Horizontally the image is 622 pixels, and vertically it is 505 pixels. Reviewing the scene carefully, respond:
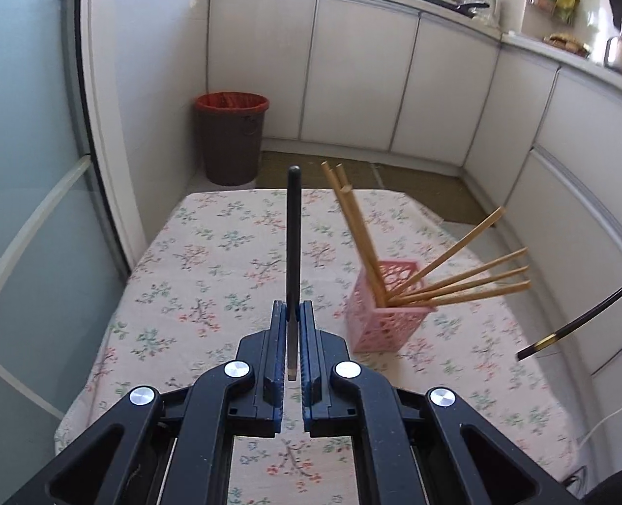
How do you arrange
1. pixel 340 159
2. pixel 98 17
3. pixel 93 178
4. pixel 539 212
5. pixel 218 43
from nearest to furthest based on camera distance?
pixel 98 17, pixel 93 178, pixel 539 212, pixel 218 43, pixel 340 159

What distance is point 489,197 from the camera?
3.708 ft

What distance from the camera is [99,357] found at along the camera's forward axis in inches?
11.33

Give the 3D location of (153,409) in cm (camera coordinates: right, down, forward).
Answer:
(-4.0, 4.2, 6.4)

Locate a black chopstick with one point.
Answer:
(293, 230)

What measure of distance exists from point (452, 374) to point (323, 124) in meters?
1.100

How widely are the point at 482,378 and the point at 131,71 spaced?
2.781 feet

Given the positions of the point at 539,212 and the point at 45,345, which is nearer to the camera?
the point at 45,345

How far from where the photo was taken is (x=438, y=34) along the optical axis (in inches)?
35.06

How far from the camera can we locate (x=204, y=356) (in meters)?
0.333

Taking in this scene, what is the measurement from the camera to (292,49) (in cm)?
95.6

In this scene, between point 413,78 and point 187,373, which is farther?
point 413,78

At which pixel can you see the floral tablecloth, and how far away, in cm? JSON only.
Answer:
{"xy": [221, 260], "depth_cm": 45.1}

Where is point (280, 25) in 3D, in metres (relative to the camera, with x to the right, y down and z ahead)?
(-0.102, -0.836, 0.884)

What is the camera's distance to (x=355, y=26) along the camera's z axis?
35.10 inches

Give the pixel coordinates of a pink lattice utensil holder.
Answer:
(386, 306)

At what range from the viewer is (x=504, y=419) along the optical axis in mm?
301

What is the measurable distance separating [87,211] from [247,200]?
0.309m

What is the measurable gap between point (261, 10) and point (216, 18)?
175mm

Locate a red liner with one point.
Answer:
(231,103)

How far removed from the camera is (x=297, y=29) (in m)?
0.900
